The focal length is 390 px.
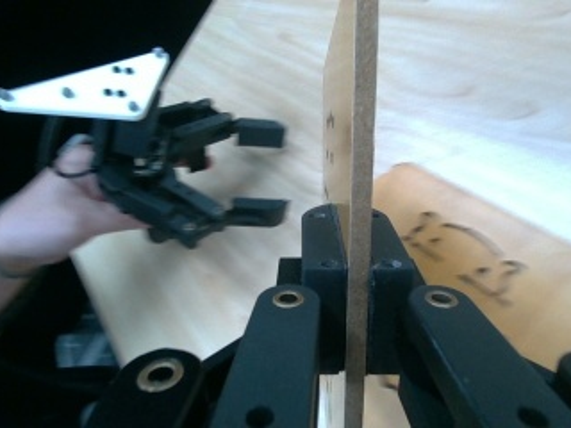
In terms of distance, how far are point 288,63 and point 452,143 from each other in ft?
0.637

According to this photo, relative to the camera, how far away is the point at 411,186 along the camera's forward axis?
0.240 metres

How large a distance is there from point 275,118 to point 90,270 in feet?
1.008

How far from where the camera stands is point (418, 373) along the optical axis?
0.071 metres

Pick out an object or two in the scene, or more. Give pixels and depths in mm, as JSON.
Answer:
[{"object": "flat board", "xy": [504, 268], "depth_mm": 192}]

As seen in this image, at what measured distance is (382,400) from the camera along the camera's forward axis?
8.34 inches

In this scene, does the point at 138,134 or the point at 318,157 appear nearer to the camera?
the point at 138,134

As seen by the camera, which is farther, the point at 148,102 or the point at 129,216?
the point at 129,216

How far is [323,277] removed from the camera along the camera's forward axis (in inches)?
3.14

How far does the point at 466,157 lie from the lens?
0.757 feet

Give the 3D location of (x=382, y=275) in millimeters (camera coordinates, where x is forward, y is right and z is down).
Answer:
(78, 20, 12)

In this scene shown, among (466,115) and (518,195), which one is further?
(466,115)

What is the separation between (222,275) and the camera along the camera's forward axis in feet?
1.101

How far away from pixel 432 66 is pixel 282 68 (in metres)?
0.155

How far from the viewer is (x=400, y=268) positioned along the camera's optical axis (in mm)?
77

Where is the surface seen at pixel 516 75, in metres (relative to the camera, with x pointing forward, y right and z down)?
(0.227, 0.141, -0.085)

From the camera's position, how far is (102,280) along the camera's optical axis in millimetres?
461

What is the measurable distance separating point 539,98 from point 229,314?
26.3 cm
